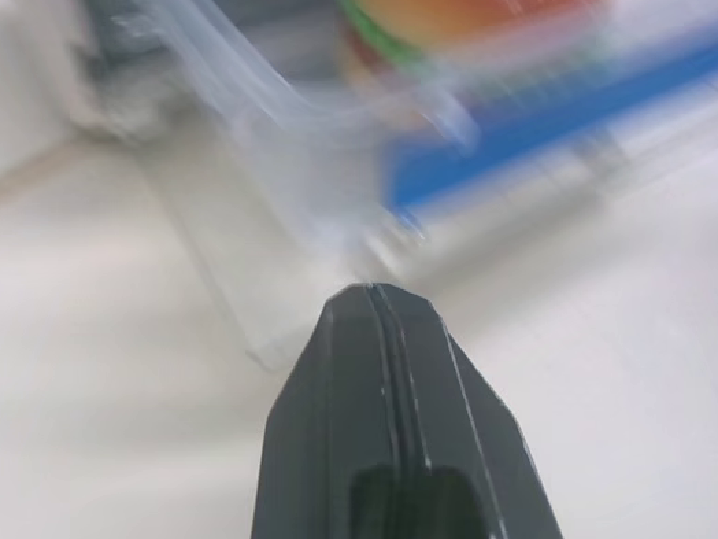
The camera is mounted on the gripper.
Please identify which of the spot at pixel (555, 370) and the spot at pixel (366, 427) is nearest the camera. Answer in a sentence.
The spot at pixel (366, 427) is nearer the lens.

The spot at pixel (333, 309) — depth? Roughly is fine. Tell me briefly.
Close to 3 inches.

From this vantage point, how far off is the spot at pixel (461, 250)? Roughly is fine. Tell me briefly.
About 9 inches from the camera.

How far is the spot at pixel (126, 137) from where the picture was taken? Roughly is fine. Tell me briefly.
9 inches, roughly.

Along the viewing direction, how far away is the spot at pixel (441, 273)? Roughly is fine. Tell me briefly.
Roughly 9 inches.

